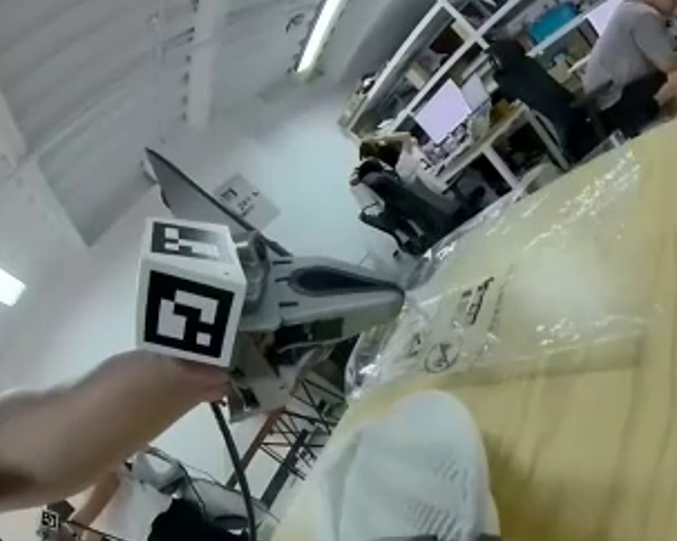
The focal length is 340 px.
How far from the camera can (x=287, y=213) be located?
3.63m

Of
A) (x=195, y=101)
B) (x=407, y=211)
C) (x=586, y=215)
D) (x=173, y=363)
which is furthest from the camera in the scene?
(x=195, y=101)

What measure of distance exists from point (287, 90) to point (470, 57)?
2.13 meters

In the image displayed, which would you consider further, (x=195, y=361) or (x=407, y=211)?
(x=407, y=211)

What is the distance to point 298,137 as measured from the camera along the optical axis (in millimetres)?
3972

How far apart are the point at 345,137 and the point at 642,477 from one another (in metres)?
4.42

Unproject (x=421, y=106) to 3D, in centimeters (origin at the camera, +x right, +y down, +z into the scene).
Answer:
(71.1, -164.7, 331.1)

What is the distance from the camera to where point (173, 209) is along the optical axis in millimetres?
1769

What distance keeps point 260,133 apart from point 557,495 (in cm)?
415.8

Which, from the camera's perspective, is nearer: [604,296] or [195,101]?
[604,296]

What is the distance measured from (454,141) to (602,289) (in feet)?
9.86

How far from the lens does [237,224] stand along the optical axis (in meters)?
1.33

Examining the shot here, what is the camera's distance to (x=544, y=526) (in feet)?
0.34

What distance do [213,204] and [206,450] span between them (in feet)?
7.59

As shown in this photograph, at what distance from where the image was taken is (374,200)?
100.59 inches

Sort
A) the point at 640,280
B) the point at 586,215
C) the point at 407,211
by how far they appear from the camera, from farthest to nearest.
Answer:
the point at 407,211, the point at 586,215, the point at 640,280

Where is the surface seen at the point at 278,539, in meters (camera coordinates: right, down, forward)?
(-0.097, 0.307, 0.337)

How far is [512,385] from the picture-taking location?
20.0 centimetres

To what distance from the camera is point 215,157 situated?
3.59 meters

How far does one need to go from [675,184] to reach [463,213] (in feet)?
7.58

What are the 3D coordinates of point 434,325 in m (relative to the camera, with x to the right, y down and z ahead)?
(0.118, 0.067, 0.414)

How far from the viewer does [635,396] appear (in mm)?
111

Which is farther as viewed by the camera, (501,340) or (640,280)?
(501,340)
